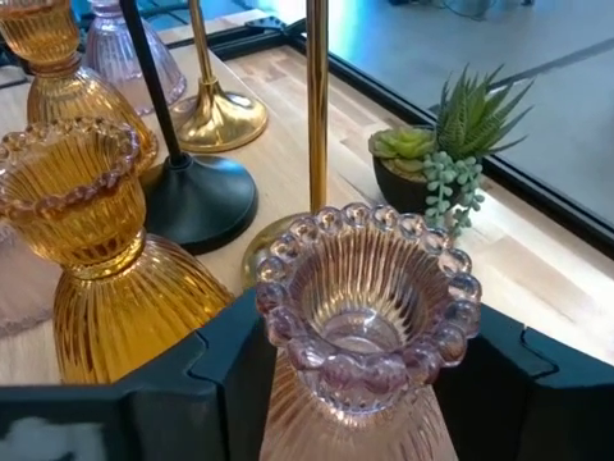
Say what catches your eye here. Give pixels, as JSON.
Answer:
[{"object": "pink glass candle stick holder", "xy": [358, 336]}]

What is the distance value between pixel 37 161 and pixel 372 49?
2.87m

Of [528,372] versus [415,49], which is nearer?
[528,372]

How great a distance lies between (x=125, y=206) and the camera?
101mm

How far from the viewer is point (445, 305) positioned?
0.228 feet

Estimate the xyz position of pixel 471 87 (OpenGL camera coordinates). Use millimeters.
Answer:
(141, 122, -351)

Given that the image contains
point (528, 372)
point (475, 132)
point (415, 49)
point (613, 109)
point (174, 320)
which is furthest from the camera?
point (415, 49)

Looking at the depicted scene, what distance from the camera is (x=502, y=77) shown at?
2.38m

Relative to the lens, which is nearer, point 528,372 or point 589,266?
point 528,372

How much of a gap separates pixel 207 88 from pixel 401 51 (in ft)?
8.84

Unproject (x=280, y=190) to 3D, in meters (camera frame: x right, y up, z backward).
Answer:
(-0.014, 0.022, -0.224)

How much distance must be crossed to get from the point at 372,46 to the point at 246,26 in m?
2.23

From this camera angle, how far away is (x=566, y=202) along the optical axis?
1.306 feet

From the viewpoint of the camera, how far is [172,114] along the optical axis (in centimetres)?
27.0

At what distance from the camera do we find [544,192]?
1.336ft

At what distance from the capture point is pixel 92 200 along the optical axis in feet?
0.30

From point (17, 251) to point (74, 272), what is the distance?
0.07 m

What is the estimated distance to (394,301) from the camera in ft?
0.27
